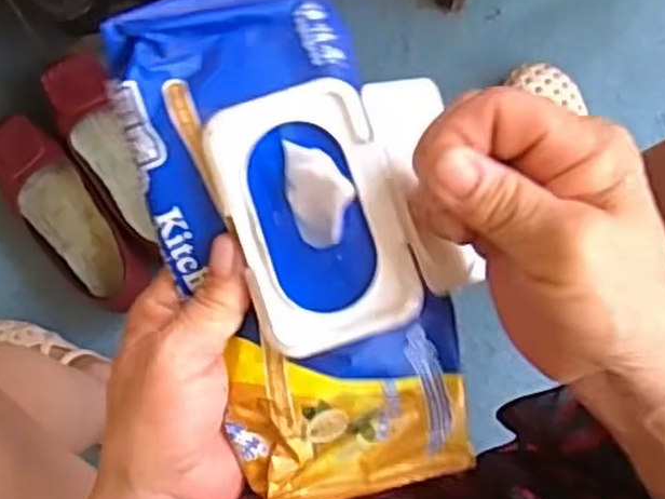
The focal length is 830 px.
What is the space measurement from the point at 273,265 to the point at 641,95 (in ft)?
2.308

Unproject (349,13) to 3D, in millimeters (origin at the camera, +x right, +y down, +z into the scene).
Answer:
(18, -255, 894)

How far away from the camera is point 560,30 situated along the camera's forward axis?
3.010 ft

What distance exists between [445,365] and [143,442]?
0.394 ft

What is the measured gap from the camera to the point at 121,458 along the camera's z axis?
0.308 meters

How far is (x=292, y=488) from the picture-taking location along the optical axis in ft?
1.074

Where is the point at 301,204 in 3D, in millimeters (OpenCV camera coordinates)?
(-12, -17, 310)

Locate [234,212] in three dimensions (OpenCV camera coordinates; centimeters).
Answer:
(-3.7, -1.4, 31.5)

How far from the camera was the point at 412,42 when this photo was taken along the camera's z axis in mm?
913

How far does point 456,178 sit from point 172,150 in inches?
4.54

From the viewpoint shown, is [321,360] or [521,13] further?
[521,13]

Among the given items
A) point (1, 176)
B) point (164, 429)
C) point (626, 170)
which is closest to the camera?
point (626, 170)

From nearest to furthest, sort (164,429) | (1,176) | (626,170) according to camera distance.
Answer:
(626,170) → (164,429) → (1,176)

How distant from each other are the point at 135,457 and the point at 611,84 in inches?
29.31

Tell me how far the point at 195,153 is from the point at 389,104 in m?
0.084

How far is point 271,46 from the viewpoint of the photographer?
329 millimetres

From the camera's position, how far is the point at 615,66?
90.6cm

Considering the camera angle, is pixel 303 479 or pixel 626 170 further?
pixel 303 479

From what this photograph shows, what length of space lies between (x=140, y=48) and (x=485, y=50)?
0.666m

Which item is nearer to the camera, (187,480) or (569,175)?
(569,175)

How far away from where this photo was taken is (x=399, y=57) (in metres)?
0.911

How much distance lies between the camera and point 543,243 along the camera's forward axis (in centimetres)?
26.0

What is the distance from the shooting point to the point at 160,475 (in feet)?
0.990
